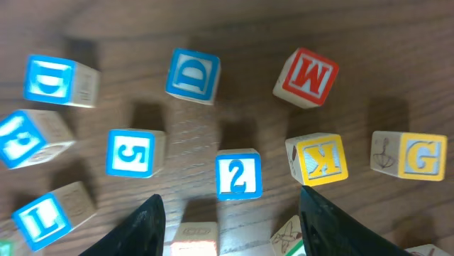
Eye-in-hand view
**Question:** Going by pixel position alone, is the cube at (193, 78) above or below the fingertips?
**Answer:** above

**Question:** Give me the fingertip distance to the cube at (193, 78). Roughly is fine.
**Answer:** 89mm

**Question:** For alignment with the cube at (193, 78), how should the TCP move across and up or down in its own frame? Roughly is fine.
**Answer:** 21mm to the left, 37mm up

